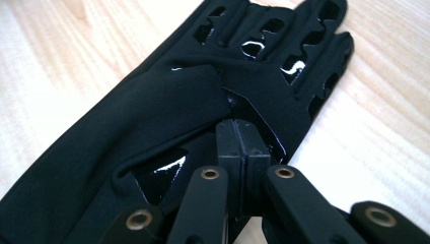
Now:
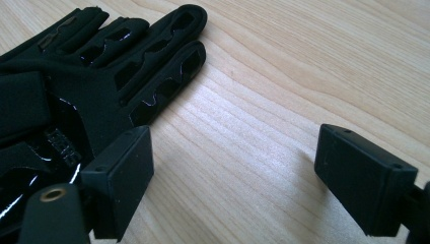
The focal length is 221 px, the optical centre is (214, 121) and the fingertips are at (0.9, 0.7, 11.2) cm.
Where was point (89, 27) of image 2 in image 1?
[238, 17]
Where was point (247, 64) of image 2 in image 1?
[372, 87]
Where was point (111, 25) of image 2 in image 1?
[253, 15]
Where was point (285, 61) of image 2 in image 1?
[414, 90]
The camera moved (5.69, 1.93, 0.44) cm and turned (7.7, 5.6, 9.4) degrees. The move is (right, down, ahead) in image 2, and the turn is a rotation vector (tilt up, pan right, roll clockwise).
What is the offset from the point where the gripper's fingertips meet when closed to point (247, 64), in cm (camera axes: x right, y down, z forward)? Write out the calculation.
Same point in image 1: (372, 87)
Lens distortion: small
Corrected for the turn = (372, 87) rotated by (-7.7, -5.6, -9.4) degrees = (334, 96)
Disparity in x = 334 - 247 = 87 px
Pixels from centre = 334 - 214 = 120 px
Depth = (focal length * move right - pixels from centre * move ahead) / disparity = (221 * 5.69 - 120 * 0.44) / 87 = (1257.49 - 52.8) / 87 = 1204.69 / 87 = 13.8 cm
Right of the camera = (x - centre x) * depth / focal length = (247 - 214) * 13.8 / 221 = 2.1 cm
Down from the camera = (y - centre y) * depth / focal length = (64 - 121) * 13.8 / 221 = -3.6 cm
From the fingertips = (right, down, depth) - fingertips = (2.1, -3.6, 13.8) - (0.9, 0.7, 11.2) = (1.2, -4.3, 2.6) cm
Between the fingers? no
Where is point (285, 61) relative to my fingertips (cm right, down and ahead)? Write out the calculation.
Same point in image 1: (414, 90)
Lens distortion: small
Corrected for the turn = (414, 90) rotated by (-7.7, -5.6, -9.4) degrees = (370, 93)
Disparity in x = 370 - 285 = 85 px
Pixels from centre = 370 - 214 = 156 px
Depth = (focal length * move right - pixels from centre * move ahead) / disparity = (221 * 5.69 - 156 * 0.44) / 85 = (1257.49 - 68.64) / 85 = 1188.85 / 85 = 14.0 cm
Right of the camera = (x - centre x) * depth / focal length = (285 - 214) * 14.0 / 221 = 4.5 cm
Down from the camera = (y - centre y) * depth / focal length = (61 - 121) * 14.0 / 221 = -3.8 cm
From the fingertips = (right, down, depth) - fingertips = (4.5, -3.8, 14.0) - (0.9, 0.7, 11.2) = (3.6, -4.5, 2.8) cm
Between the fingers? no
